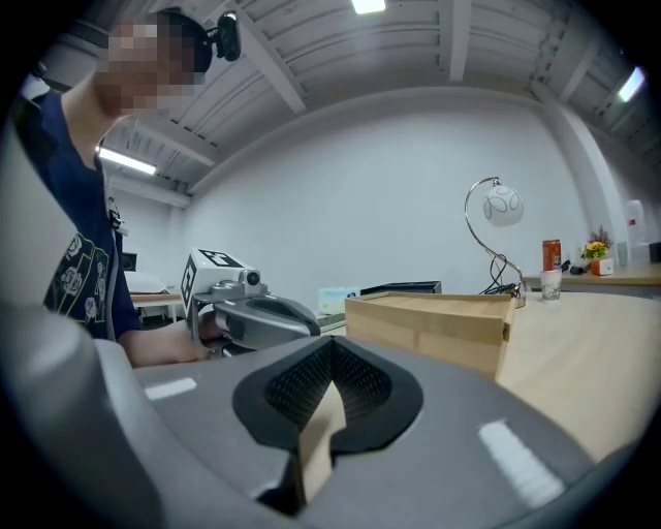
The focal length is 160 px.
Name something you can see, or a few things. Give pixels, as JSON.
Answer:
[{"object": "box", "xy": [435, 320]}]

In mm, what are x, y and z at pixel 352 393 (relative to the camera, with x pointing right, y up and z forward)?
(13, -82, 80)

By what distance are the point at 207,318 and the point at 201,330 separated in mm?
18

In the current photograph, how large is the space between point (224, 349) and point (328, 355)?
0.136m

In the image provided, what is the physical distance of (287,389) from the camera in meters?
0.061

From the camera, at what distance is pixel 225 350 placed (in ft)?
0.476

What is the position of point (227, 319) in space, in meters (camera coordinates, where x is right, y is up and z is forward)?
(-0.095, -0.053, 0.123)

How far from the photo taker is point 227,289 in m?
0.154

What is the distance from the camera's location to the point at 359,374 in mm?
75

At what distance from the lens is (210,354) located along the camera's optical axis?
14.5 centimetres

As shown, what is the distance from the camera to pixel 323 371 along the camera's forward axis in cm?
9.3

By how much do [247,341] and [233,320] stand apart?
0.022 meters

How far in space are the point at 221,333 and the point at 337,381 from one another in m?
0.135

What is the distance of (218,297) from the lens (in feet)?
0.470

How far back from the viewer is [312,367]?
0.267 ft
